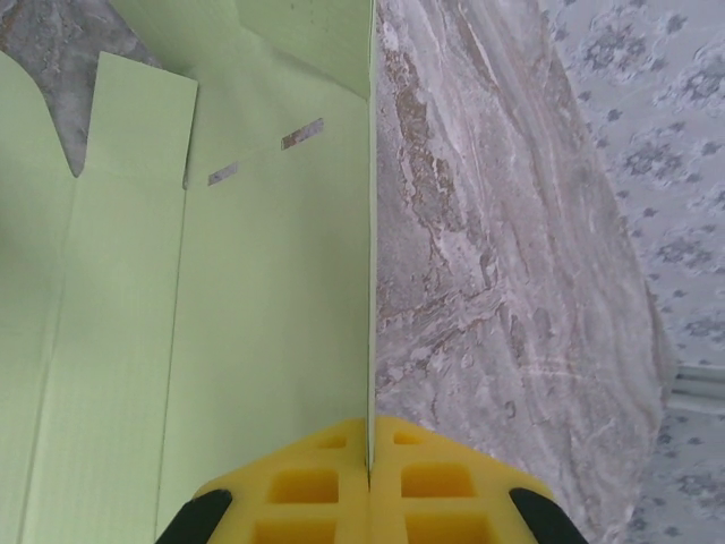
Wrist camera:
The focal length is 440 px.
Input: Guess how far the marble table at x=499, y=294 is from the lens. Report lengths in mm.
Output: Roughly 324 millimeters.
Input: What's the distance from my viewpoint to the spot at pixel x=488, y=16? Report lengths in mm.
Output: That's 335 millimeters.
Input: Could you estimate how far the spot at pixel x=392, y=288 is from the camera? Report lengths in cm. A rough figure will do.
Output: I'd estimate 26 centimeters.
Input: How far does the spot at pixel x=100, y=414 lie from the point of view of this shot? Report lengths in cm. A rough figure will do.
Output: Roughly 16 centimeters from the viewpoint.
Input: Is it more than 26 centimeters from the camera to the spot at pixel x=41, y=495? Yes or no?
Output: No.
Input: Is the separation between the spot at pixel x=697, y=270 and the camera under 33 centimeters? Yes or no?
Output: No.
